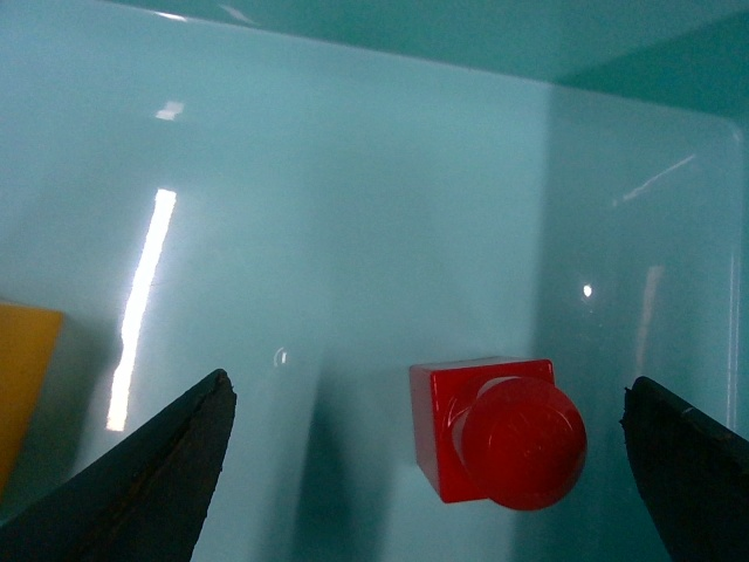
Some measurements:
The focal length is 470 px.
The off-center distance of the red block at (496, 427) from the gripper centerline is 1.4 centimeters right.
